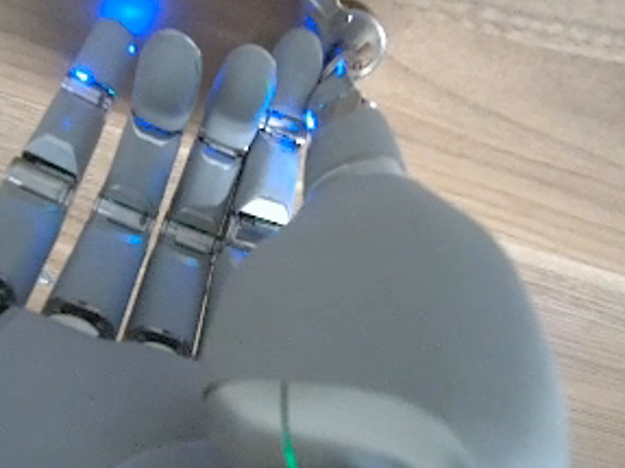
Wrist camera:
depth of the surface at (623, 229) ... 7.8 inches
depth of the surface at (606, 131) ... 6.5 inches
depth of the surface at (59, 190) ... 3.9 inches
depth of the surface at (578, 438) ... 14.2 inches
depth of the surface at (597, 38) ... 5.6 inches
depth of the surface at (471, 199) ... 7.7 inches
